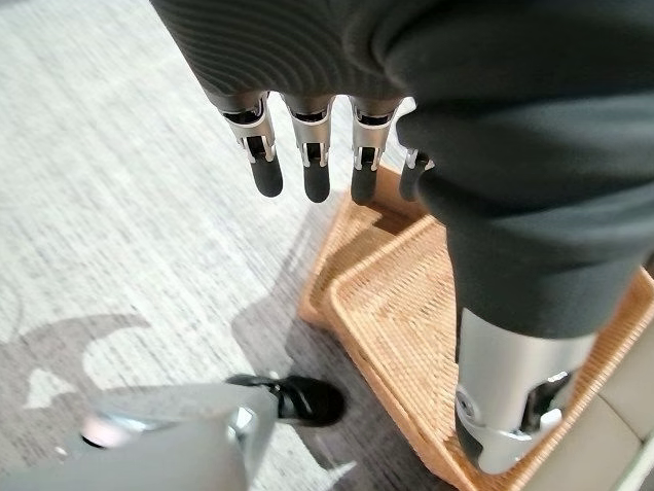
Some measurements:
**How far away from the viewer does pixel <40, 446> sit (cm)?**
Around 41.8 centimeters.

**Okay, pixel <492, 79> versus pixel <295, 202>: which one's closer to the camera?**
Pixel <492, 79>.

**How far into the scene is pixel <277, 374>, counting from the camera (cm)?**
Around 50.1 centimeters.

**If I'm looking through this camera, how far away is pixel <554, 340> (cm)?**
Around 6.1 centimeters.

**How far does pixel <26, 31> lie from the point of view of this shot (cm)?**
Around 58.0 centimeters.

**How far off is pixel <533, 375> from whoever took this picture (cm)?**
Around 6.7 centimeters.

